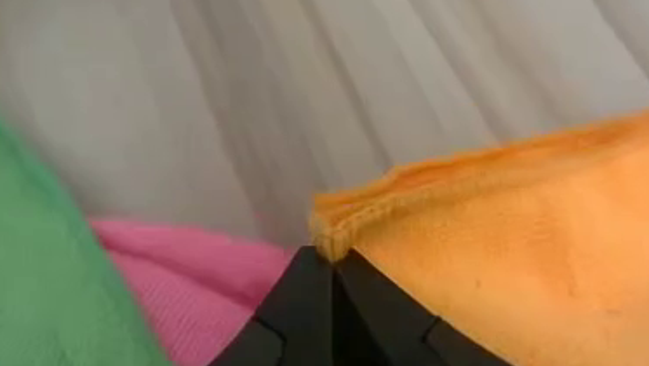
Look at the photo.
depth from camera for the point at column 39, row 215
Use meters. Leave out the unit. 0.177
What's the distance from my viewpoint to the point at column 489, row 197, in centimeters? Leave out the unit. 17.4
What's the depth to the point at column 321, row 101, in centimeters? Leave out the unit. 20.9
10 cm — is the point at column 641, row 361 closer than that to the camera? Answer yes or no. No
